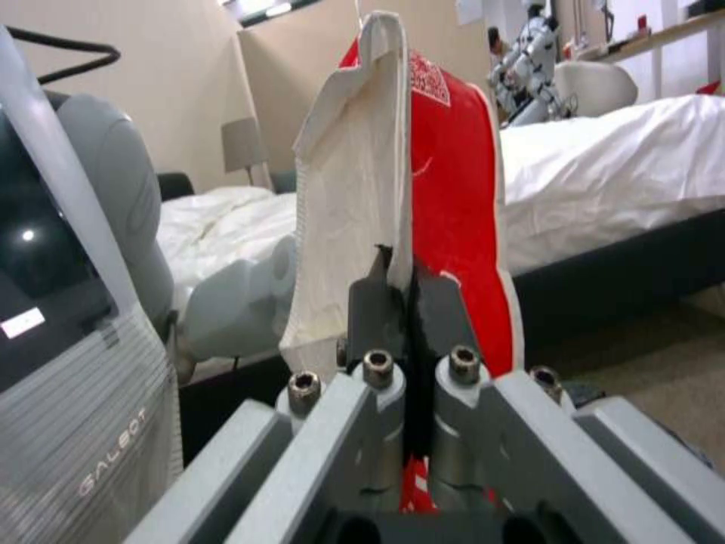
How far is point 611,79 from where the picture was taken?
2.268 m

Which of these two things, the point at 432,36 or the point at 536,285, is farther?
the point at 432,36

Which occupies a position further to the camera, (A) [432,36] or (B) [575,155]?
(A) [432,36]

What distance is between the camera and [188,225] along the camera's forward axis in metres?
1.218

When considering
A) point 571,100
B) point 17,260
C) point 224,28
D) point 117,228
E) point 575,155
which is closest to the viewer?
point 17,260

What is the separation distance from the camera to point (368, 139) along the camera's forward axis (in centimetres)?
16.0

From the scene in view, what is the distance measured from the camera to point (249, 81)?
3.581 metres

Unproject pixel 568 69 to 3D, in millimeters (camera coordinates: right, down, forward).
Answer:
(1361, -1022, 2430)

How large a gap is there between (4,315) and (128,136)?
23.8 cm

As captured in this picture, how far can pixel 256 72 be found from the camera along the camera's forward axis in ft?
11.699

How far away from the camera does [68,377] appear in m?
0.159

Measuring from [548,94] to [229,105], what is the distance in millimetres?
2399

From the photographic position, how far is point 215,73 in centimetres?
279.5

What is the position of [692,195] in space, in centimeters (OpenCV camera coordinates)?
(77.2, -13.9, 85.9)

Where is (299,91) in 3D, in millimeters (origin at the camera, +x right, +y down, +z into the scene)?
(-618, -1319, 3529)

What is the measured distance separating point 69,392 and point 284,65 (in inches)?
147.97

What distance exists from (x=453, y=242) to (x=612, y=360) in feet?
3.965

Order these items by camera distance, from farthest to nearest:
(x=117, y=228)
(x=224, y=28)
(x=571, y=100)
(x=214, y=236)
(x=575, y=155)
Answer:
(x=224, y=28) → (x=571, y=100) → (x=214, y=236) → (x=575, y=155) → (x=117, y=228)

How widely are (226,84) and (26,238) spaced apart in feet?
10.439

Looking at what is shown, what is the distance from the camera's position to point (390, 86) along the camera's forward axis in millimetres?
148

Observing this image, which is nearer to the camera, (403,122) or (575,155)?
(403,122)

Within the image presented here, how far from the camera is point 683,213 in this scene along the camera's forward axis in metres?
0.876

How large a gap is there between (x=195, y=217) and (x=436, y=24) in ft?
9.299
